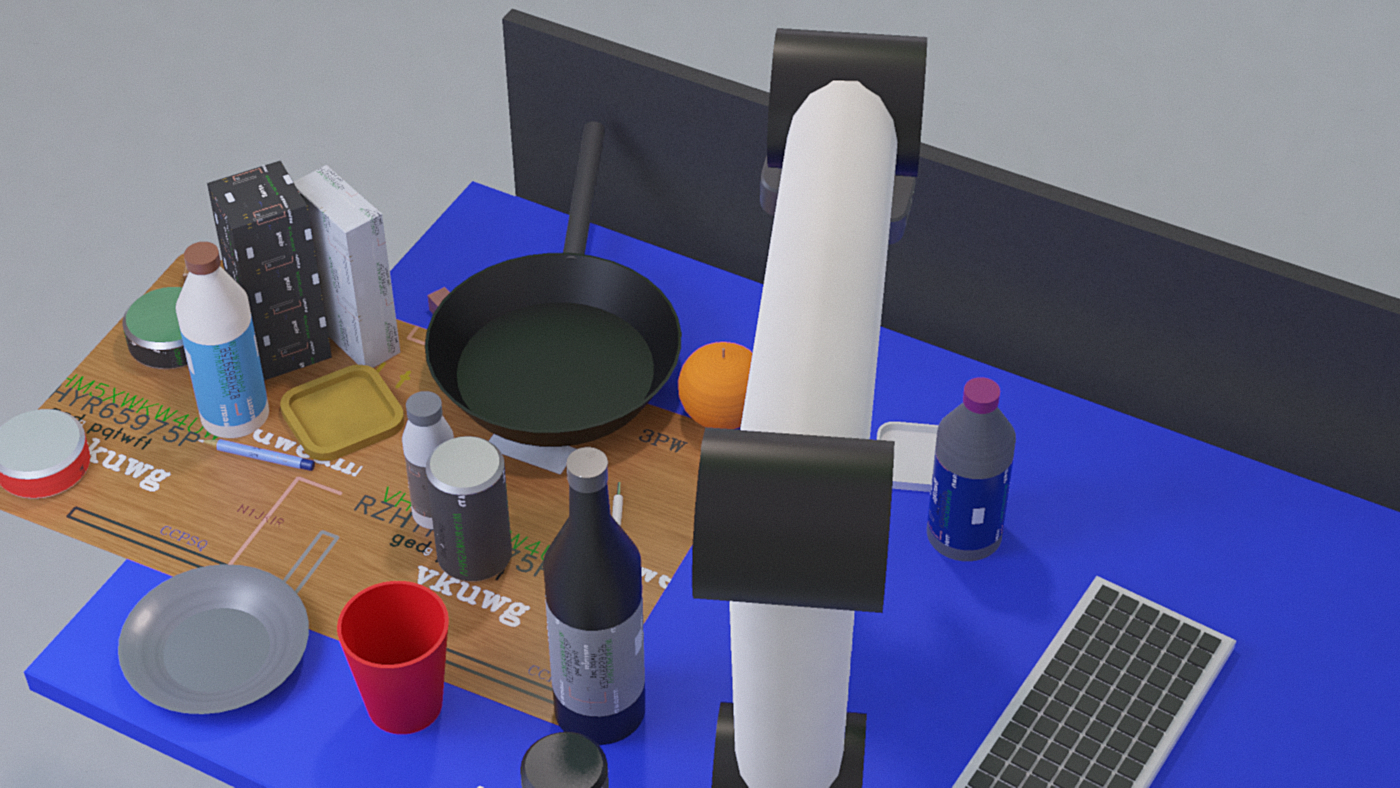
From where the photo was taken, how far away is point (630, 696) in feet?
6.10

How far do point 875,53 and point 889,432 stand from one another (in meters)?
0.59

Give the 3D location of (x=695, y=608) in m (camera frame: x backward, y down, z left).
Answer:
(-1.988, 0.185, 0.004)

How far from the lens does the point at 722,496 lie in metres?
1.26

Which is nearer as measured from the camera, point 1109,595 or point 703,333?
point 1109,595

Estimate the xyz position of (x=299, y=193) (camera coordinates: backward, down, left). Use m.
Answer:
(-2.071, -0.180, 0.359)

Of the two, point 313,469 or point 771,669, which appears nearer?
point 771,669

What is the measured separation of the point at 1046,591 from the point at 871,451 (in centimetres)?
76.6

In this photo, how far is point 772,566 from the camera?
1.26 meters

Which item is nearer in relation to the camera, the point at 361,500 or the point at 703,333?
the point at 361,500

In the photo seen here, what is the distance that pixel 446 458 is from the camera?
194.3 centimetres

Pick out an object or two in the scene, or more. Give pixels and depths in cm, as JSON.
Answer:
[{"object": "box", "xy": [351, 268], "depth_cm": 209.1}, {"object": "pen", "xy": [261, 454], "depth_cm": 210.1}]

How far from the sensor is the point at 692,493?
6.821 ft

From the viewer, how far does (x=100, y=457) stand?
211.0 centimetres

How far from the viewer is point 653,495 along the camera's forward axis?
6.816ft

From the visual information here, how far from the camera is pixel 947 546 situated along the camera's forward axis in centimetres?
201.8

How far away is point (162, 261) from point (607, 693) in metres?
1.83

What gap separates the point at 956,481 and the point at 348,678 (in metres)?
0.54
